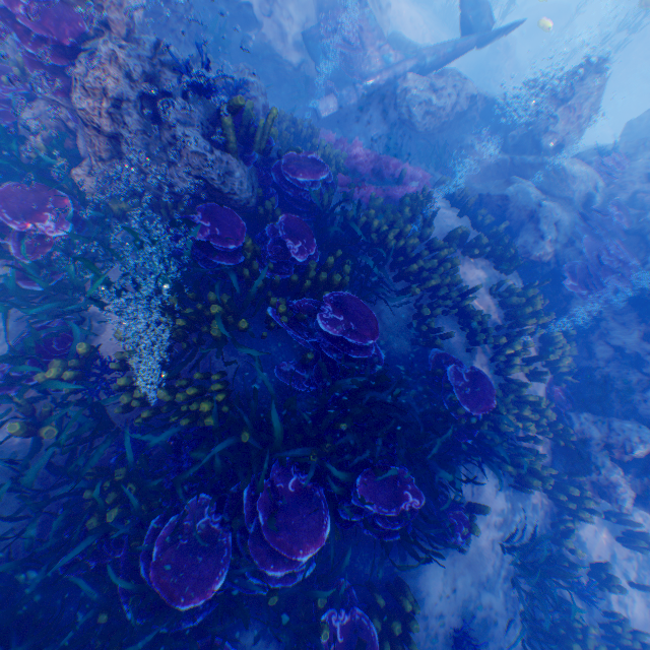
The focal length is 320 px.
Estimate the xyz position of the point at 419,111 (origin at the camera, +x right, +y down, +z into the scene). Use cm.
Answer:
(321, -724, 1100)

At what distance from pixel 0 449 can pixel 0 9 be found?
6378 mm

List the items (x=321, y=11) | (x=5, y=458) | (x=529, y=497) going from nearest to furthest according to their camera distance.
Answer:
1. (x=5, y=458)
2. (x=529, y=497)
3. (x=321, y=11)

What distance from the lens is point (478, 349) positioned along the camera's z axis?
752 centimetres

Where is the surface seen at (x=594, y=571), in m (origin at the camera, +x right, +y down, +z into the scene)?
(6.17, 5.64, 7.44)

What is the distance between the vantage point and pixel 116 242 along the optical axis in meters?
5.70

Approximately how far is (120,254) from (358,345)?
12.1 feet

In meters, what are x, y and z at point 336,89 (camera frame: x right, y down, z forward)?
(0.43, -8.59, 11.88)

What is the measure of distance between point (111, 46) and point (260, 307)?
3.93m

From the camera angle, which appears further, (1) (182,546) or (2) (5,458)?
(2) (5,458)

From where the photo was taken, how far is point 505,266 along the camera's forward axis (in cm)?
832

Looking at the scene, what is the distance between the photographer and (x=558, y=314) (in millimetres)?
9594

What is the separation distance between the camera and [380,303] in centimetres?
651

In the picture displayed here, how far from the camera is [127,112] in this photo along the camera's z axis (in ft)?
14.5

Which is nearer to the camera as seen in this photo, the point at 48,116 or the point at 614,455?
the point at 48,116

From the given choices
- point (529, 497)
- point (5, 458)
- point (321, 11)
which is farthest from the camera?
point (321, 11)

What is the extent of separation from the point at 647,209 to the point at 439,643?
1368 centimetres

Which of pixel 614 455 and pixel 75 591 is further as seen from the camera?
pixel 614 455

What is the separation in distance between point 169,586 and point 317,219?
5.84m

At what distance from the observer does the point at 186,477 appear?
4363mm

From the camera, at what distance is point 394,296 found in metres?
6.73

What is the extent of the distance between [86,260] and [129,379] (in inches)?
66.0

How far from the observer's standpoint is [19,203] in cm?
480
